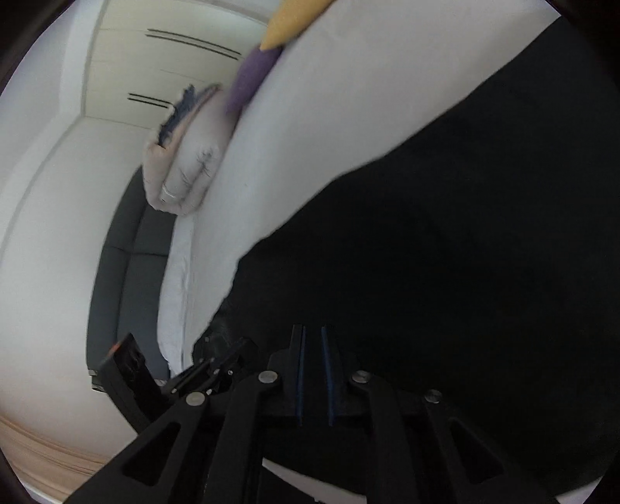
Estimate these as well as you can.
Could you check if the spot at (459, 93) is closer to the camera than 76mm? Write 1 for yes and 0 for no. 0
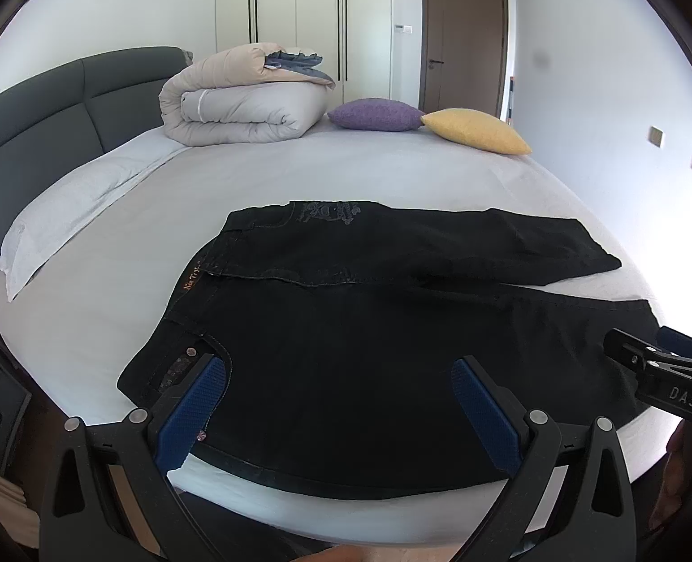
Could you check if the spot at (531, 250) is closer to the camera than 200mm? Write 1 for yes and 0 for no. 0
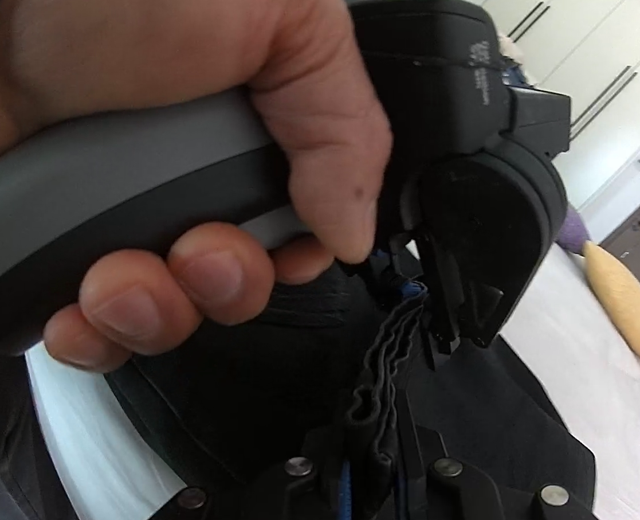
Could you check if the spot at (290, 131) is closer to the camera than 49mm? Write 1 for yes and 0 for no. 0
